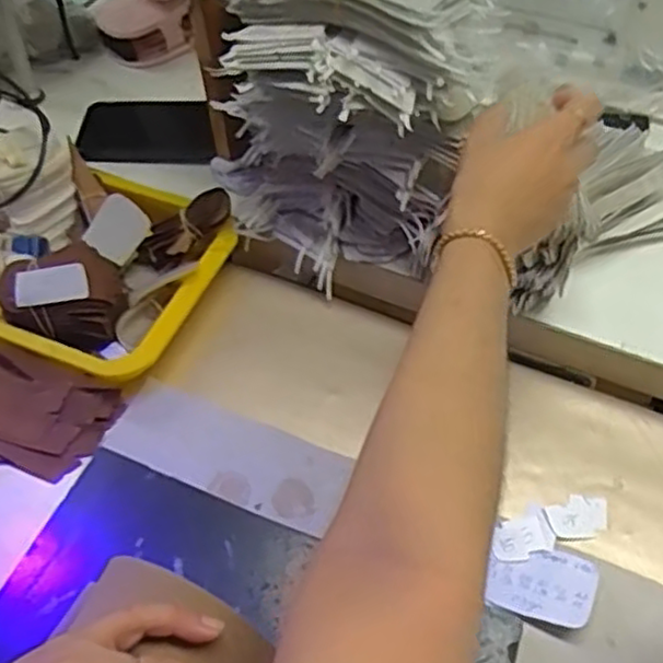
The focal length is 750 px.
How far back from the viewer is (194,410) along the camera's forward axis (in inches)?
23.33

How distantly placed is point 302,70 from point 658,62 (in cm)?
36.4

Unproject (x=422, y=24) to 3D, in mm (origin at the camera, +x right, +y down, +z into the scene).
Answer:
(60, -202, 498)

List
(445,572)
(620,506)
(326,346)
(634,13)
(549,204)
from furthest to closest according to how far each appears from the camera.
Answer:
(634,13)
(326,346)
(620,506)
(549,204)
(445,572)

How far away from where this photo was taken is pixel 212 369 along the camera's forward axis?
24.25 inches

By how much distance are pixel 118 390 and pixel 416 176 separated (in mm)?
289

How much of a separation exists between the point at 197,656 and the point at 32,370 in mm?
365

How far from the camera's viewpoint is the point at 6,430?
56.7 cm

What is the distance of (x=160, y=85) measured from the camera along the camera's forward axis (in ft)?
2.537

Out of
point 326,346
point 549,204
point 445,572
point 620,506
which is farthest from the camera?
point 326,346

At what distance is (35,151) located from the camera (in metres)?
0.663

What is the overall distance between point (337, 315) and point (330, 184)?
0.370ft

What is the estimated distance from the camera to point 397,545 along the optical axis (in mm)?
290

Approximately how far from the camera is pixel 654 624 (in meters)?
0.494

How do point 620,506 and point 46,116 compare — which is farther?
point 46,116

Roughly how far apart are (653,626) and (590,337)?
0.702 ft

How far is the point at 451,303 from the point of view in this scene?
0.382 m

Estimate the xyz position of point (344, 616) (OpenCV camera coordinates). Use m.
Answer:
(0.005, 0.104, 0.272)

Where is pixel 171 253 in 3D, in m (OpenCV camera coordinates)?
(-0.139, -0.068, 0.649)

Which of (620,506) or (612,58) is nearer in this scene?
(620,506)

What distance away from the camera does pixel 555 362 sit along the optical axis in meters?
0.608

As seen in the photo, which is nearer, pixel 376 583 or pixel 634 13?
pixel 376 583

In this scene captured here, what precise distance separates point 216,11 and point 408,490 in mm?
412
